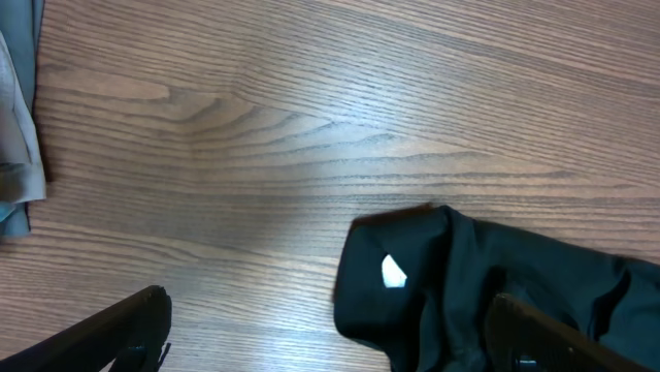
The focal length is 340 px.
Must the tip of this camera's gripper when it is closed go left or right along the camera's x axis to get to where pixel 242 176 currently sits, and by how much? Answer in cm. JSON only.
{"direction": "left", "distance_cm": 7.4}

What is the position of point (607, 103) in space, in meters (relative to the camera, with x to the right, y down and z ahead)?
(0.264, -0.080, 0.317)

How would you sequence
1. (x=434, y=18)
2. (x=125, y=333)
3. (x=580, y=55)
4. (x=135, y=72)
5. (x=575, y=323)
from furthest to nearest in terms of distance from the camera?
(x=575, y=323) → (x=580, y=55) → (x=434, y=18) → (x=135, y=72) → (x=125, y=333)

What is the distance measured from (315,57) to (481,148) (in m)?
0.17

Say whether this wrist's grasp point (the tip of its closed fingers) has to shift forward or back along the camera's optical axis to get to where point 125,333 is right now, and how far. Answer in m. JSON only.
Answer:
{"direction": "back", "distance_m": 0.020}

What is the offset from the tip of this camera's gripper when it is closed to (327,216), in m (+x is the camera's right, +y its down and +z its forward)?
(-0.003, -0.008, 0.202)

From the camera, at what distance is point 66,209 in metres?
0.27

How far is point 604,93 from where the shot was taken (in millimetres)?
315

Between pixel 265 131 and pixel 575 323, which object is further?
pixel 575 323

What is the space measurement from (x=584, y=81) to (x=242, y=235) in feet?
1.13

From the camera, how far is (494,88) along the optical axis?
0.981 feet

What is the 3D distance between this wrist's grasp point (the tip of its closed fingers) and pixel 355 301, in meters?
0.23

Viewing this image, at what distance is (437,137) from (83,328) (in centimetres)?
28.3

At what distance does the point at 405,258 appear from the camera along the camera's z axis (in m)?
0.31

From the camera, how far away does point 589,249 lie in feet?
1.12

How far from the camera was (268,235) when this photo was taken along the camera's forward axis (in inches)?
11.52

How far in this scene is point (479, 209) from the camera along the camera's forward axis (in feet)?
1.04

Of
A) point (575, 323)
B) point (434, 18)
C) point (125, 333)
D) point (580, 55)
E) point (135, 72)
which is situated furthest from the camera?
point (575, 323)

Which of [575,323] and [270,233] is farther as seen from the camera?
[575,323]

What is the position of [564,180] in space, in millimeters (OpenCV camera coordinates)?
(227, -7, 325)

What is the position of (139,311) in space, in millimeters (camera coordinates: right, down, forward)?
(-47, 30, 81)

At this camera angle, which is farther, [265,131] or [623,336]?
[623,336]

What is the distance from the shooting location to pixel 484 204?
317 mm

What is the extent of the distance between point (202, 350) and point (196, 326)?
0.083 feet

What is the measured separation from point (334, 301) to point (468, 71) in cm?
23.9

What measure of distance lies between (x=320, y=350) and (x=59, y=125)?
0.29m

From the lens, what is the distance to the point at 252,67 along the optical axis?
26.8 centimetres
